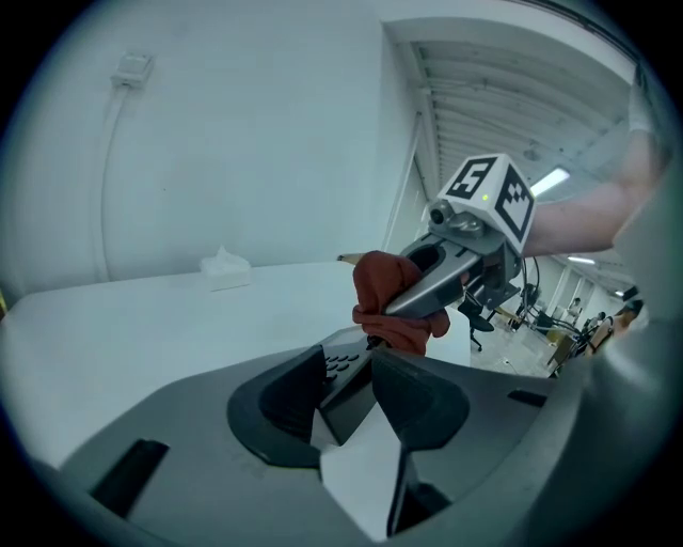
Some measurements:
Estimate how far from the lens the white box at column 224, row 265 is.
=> 31 centimetres.
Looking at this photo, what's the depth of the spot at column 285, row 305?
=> 33 centimetres.
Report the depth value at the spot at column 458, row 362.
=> 25 centimetres.
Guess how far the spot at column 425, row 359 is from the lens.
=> 7 centimetres.
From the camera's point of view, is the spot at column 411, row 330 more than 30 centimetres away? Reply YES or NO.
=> NO.
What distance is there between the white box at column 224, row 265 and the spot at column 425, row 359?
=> 39 centimetres.
